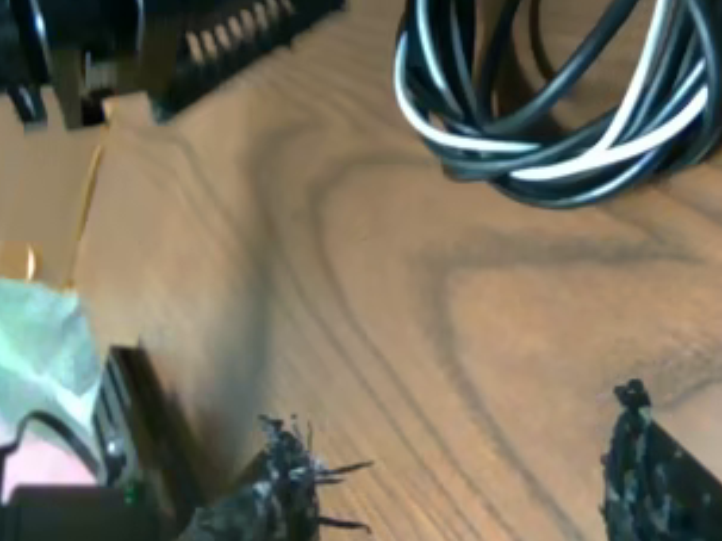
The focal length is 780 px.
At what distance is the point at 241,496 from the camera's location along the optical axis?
8.2 cm

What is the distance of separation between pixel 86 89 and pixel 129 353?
1.393 feet

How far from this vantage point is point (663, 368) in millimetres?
172

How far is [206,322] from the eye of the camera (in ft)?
1.537

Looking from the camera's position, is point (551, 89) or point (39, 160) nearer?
point (551, 89)

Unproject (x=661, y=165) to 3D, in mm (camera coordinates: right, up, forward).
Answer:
(70, 24, 172)

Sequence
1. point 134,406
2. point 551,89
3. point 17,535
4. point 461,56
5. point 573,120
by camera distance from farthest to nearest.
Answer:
1. point 134,406
2. point 17,535
3. point 461,56
4. point 573,120
5. point 551,89

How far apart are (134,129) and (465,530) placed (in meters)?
0.621

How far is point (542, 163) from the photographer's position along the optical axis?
191mm

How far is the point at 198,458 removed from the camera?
438mm

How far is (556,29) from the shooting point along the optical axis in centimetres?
22.3

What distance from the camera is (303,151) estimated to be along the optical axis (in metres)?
0.379

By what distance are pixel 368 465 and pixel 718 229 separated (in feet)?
0.523

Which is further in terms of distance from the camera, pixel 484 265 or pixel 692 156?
pixel 484 265

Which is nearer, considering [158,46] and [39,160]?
[158,46]

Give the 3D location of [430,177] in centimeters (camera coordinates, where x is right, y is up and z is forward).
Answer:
(2.5, 3.3, 27.4)

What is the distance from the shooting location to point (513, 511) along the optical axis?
0.691 feet

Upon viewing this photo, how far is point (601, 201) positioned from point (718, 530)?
0.142 m

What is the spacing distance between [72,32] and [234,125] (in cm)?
33.1

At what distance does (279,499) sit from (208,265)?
1.326ft

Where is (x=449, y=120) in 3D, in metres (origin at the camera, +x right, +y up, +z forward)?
(0.027, 0.045, 0.225)

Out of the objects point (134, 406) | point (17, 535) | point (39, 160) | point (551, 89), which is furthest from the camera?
point (39, 160)

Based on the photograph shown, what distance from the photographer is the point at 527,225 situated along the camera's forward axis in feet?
0.730
